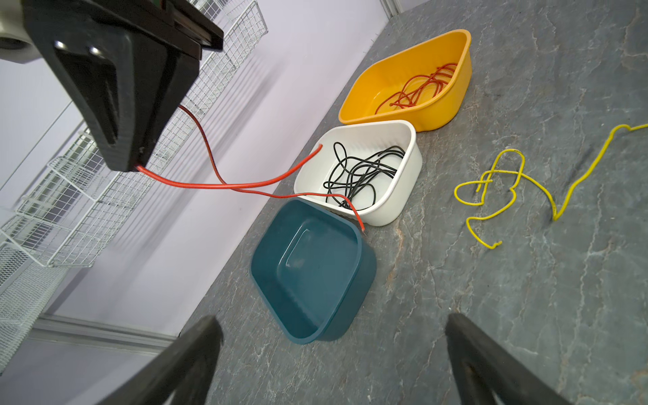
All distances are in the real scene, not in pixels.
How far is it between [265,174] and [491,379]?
0.680 meters

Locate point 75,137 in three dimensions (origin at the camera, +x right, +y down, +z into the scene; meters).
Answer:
(-0.507, -0.115, 0.455)

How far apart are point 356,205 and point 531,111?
276mm

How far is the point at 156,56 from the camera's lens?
122 mm

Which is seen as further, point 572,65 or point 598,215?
point 572,65

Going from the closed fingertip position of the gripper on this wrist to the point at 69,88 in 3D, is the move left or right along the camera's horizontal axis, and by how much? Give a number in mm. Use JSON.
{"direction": "left", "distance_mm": 145}

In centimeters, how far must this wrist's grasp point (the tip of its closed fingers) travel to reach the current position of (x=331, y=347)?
27.1

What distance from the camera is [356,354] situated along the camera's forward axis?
29.6cm

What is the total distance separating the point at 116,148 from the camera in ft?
0.455

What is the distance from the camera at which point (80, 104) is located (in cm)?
13.1

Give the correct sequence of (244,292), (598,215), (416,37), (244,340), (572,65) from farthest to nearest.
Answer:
(416,37) > (244,292) > (244,340) > (572,65) > (598,215)

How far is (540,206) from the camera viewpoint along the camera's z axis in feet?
0.807

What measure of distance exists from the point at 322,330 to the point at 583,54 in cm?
46.7

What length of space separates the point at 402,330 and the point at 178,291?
24.91 inches

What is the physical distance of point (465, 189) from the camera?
309 millimetres

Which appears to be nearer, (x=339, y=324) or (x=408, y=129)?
(x=339, y=324)

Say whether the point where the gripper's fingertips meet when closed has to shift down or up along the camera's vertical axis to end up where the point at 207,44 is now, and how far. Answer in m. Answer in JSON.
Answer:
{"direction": "up", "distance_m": 0.153}

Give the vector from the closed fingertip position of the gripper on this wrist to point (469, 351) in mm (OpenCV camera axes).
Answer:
(50, -2, -15)

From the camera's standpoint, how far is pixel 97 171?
0.486 m

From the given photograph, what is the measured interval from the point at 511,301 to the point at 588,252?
76 mm

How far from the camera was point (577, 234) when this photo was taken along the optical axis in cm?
21.8

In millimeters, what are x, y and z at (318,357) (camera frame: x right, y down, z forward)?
(-14, 214, 329)

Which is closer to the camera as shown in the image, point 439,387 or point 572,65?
point 439,387

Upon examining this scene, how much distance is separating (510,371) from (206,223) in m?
0.694

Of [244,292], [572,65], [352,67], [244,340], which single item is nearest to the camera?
[572,65]

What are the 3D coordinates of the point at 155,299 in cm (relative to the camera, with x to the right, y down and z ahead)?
(-46.4, 25.1, 61.2)

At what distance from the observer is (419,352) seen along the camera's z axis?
25.3cm
